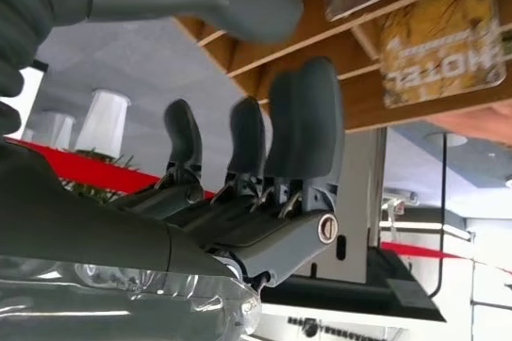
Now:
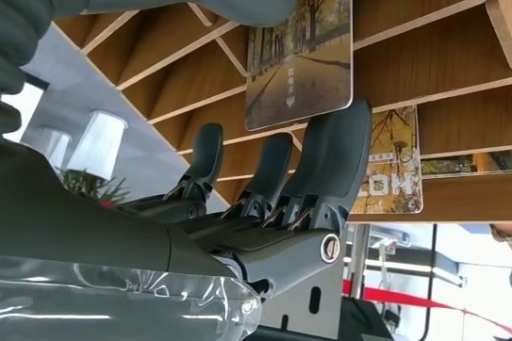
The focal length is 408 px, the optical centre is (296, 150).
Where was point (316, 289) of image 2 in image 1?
[341, 237]
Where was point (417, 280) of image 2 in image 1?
[427, 237]
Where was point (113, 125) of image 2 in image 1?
[116, 104]
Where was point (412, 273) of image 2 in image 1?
[422, 231]
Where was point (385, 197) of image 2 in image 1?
[461, 75]
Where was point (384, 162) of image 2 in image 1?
[458, 42]
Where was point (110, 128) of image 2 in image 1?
[114, 107]
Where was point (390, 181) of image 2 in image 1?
[466, 59]
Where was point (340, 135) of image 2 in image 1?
moved
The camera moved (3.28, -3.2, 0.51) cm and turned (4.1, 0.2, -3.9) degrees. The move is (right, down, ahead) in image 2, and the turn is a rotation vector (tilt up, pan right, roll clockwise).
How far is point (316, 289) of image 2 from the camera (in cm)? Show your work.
Match in image 1: (341, 237)
Lens distortion: small
With the camera's turn undone = (341, 237) rotated by (-4.1, -0.2, 3.9) degrees = (333, 271)
Parallax in y = 271 − 289 = -18 px
Pixels from centre = 271 − 150 = 121 px
Depth = (focal length × move down − pixels from centre × move ahead) ÷ parallax = (408 × (-3.2) − 121 × 0.51) ÷ (-18) = (-1305.6 − 61.71) ÷ (-18) = -1367.31 ÷ (-18) = 76.0 cm
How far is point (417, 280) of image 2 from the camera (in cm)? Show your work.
Match in image 1: (427, 237)
Lens distortion: small
With the camera's turn undone = (427, 237) rotated by (-4.1, -0.2, 3.9) degrees = (421, 277)
Parallax in x = 421 − 417 = 4 px, too small to triangulate
Depth by eye ≈ 449.9 cm
